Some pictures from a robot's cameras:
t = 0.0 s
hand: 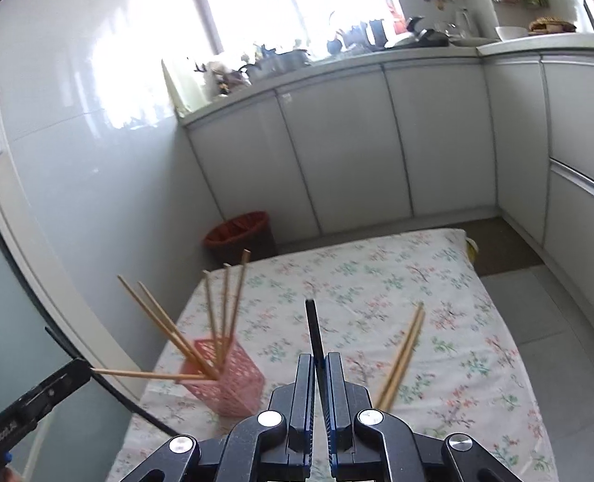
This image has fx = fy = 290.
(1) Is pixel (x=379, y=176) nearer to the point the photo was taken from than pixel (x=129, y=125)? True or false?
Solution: False
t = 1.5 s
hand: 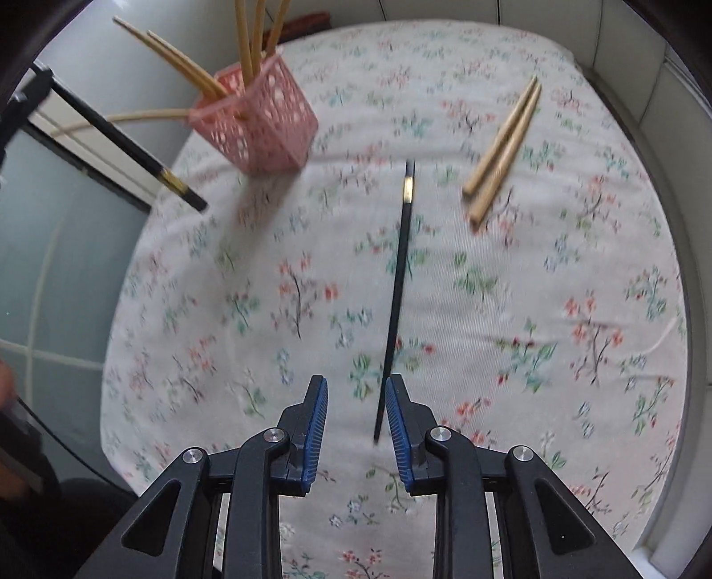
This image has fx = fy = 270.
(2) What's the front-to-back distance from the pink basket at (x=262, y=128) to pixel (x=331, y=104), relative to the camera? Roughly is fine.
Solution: Roughly 67 mm
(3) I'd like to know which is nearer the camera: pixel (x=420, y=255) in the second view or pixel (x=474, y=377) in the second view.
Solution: Pixel (x=474, y=377) in the second view
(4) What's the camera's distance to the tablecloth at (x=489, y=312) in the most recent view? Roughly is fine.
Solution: Roughly 150 mm
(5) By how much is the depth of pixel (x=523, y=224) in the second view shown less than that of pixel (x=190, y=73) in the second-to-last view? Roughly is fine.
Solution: 985 mm
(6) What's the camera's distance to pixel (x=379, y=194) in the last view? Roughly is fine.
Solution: Roughly 191 mm
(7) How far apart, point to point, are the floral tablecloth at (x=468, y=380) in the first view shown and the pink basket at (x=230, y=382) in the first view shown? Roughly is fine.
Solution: Roughly 289 mm
